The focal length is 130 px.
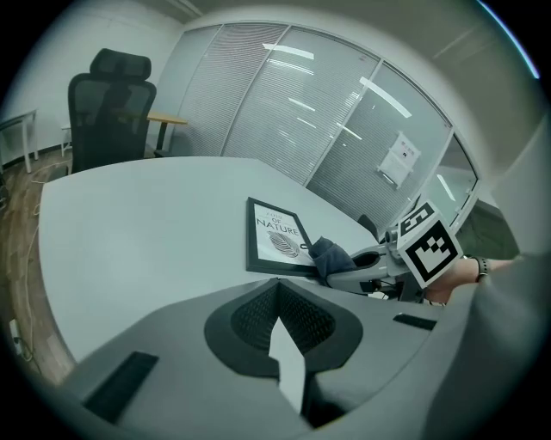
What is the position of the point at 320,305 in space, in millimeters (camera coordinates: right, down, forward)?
(25, 50, 62)

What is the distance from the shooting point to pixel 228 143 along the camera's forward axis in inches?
55.07

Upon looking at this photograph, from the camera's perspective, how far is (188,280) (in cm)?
12.2

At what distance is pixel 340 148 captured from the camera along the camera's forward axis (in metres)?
1.153

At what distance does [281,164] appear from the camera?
1.368 metres

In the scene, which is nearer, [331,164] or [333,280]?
[333,280]

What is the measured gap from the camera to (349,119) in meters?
1.016

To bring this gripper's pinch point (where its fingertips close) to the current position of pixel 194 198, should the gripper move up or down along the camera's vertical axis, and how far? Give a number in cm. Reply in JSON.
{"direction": "up", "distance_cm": 9.1}

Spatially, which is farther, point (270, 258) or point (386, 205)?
point (386, 205)

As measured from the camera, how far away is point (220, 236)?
0.198 m

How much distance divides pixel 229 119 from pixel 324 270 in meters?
1.750

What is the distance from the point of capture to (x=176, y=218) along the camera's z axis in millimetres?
177

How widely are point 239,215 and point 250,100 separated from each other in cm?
157.3

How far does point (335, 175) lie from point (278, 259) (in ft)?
4.351

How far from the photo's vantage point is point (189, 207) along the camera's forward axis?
0.692ft

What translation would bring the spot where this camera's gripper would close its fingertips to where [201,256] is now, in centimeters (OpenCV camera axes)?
(-10.7, -0.1, 4.4)

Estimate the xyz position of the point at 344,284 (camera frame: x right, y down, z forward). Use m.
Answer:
(0.103, 0.102, 0.170)

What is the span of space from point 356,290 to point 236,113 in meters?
1.774

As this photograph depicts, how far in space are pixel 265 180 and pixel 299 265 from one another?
1.383 ft

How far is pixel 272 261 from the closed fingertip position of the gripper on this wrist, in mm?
90

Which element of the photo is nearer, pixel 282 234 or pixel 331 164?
pixel 282 234

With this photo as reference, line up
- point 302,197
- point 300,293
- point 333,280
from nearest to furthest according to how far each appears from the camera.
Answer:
point 300,293
point 333,280
point 302,197

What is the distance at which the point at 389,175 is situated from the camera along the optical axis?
3.571 ft

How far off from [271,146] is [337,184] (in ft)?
2.670

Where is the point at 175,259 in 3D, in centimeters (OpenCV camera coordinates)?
(-12.3, 5.3, 13.1)

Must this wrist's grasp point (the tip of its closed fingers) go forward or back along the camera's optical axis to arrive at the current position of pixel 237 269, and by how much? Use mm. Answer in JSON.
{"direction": "forward", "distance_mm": 57}

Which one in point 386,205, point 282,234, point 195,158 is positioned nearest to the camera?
point 282,234
